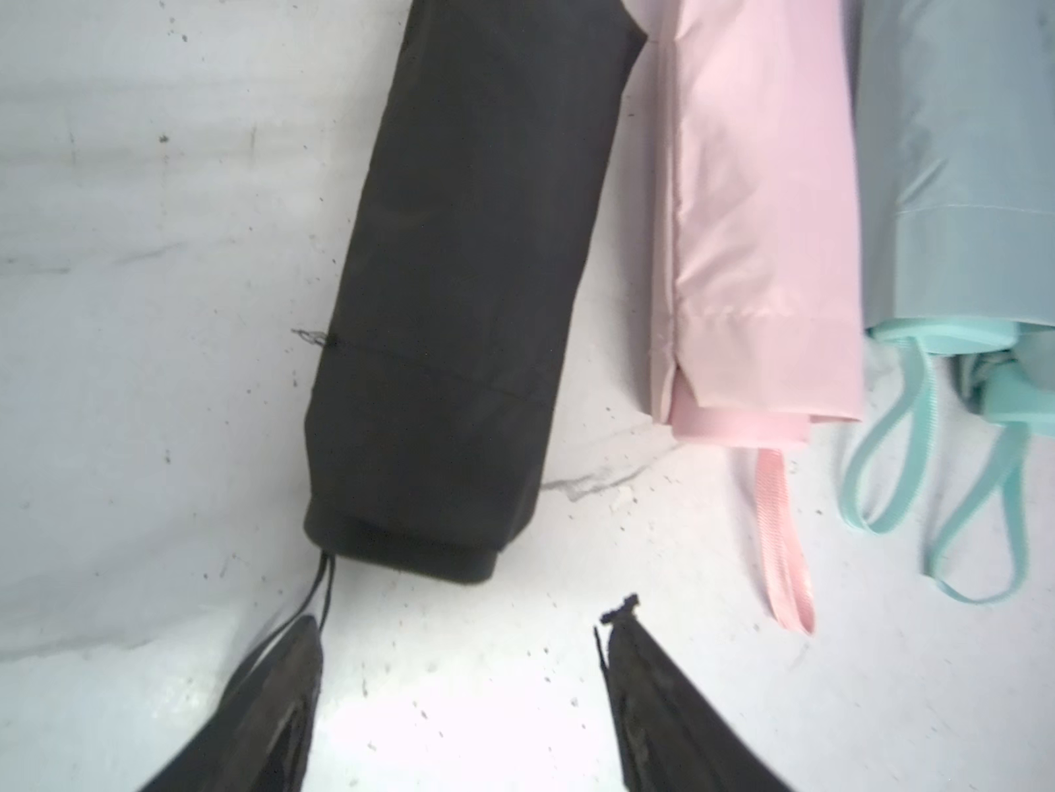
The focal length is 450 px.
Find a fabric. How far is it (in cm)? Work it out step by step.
Position in the image: (445, 348)
Edge pixels: (350, 246), (573, 299)
Apparent size = sqrt((573 - 350)^2 + (299 - 246)^2) = 229 px
Actual size: about 6.4 cm
Distance = focal length * actual size / apparent size = 450 * 6.4 / 229 = 12.6 cm
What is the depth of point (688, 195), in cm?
13.6
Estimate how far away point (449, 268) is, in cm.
11.8
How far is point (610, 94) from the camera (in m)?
0.135
